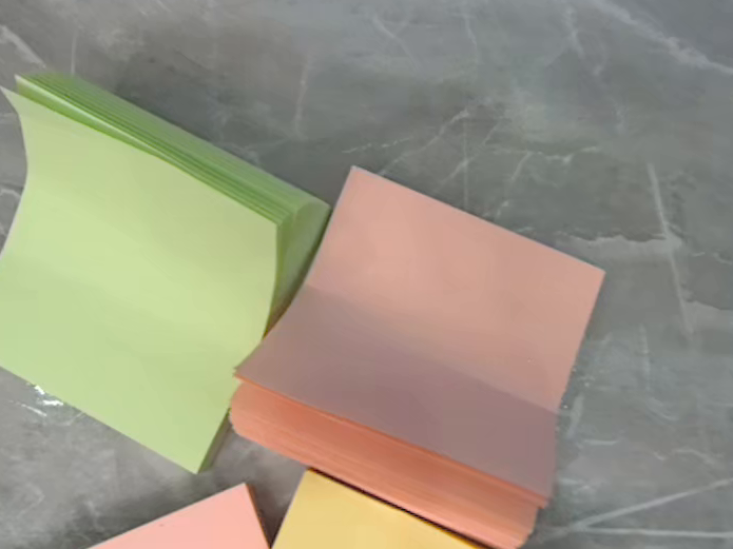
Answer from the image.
If I'm looking through this camera, how far away is the spot at (525, 510)?
[1] 0.156 m [2] 0.078 m [3] 0.055 m [4] 0.110 m
Answer: 1
the spot at (13, 394) or the spot at (195, 161) nearer to camera
[1] the spot at (13, 394) [2] the spot at (195, 161)
Answer: 2
Could you work out the distance between the spot at (525, 510) and the spot at (195, 161)?
[1] 0.231 m [2] 0.113 m
Answer: 2
Tell me the distance between the camera and the spot at (605, 267).
[1] 0.197 m [2] 0.135 m
Answer: 1
Please determine how far apart the spot at (311, 219) and the spot at (635, 321) are.
[1] 0.044 m [2] 0.020 m [3] 0.094 m [4] 0.009 m
Answer: 3
From this vantage point, how far off is the spot at (311, 219)?
[1] 0.046 m [2] 0.075 m [3] 0.121 m [4] 0.196 m
Answer: 4
Give me the range from the camera to the spot at (132, 360).
[1] 0.051 m [2] 0.205 m [3] 0.412 m [4] 0.102 m
Answer: 2
Tell me the distance from the viewpoint to the spot at (635, 321).
[1] 0.193 m [2] 0.134 m
Answer: 1
